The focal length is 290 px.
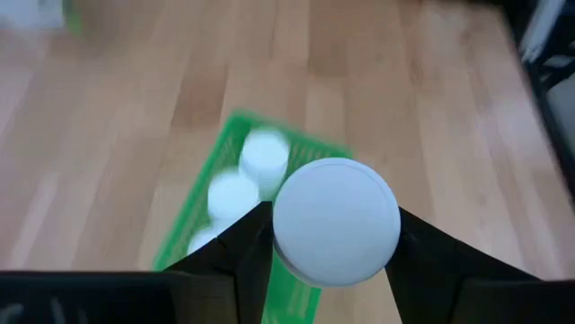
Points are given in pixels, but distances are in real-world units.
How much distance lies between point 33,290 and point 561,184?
0.49 meters

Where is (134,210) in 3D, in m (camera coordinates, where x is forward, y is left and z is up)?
(0.261, 0.141, -0.040)

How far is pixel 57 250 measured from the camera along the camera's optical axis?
0.777 feet

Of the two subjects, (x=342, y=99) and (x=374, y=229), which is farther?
(x=342, y=99)

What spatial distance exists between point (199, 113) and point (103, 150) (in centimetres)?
9.9

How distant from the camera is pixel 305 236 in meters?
0.08

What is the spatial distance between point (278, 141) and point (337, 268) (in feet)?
0.55

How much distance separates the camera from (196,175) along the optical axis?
11.22 inches

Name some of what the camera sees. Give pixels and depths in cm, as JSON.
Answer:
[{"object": "basket", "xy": [199, 200], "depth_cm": 22.4}, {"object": "white pill bottle", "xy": [337, 220], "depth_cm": 7.9}]

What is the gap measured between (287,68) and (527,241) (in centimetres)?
33.7

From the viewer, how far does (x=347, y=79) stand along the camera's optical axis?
37.4cm

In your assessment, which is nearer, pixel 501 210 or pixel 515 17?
pixel 501 210

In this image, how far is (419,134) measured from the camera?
35.3 centimetres

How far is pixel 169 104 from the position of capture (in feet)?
1.03

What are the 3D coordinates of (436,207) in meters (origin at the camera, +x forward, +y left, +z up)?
(0.314, -0.158, -0.045)

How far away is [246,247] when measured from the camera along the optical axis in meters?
0.07

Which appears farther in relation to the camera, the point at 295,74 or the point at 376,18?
the point at 376,18

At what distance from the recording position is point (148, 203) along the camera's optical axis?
266 mm
